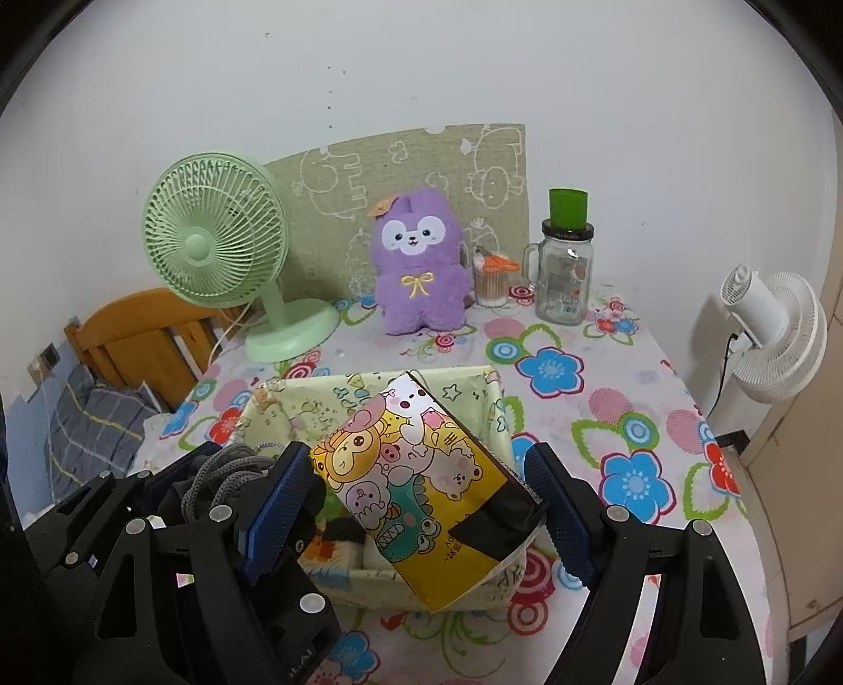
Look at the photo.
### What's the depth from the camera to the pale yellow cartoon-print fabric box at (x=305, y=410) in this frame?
26.7 centimeters

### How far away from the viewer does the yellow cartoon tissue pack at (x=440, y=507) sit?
9.0 centimeters

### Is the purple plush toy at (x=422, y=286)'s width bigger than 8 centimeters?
Yes

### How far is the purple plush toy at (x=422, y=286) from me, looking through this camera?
43.4 centimeters

